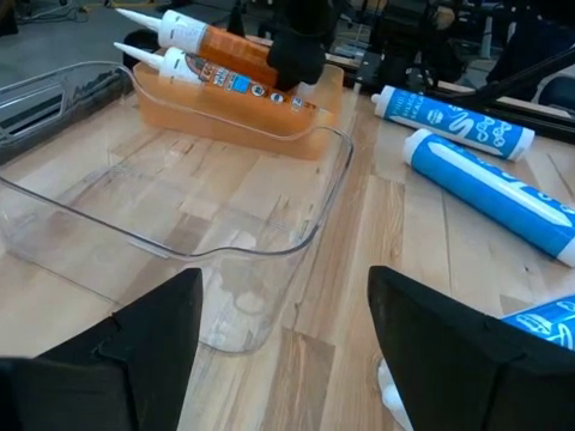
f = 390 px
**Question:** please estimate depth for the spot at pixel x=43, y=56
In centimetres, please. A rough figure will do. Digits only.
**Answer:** 288

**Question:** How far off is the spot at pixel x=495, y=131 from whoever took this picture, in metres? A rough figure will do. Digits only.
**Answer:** 0.59

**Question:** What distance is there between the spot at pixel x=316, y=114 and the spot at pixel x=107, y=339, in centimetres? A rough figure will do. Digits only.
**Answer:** 44

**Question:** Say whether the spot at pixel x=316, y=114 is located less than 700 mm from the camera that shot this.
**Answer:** yes

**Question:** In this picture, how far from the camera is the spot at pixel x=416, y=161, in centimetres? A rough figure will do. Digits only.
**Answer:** 51

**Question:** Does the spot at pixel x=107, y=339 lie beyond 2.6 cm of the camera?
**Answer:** yes

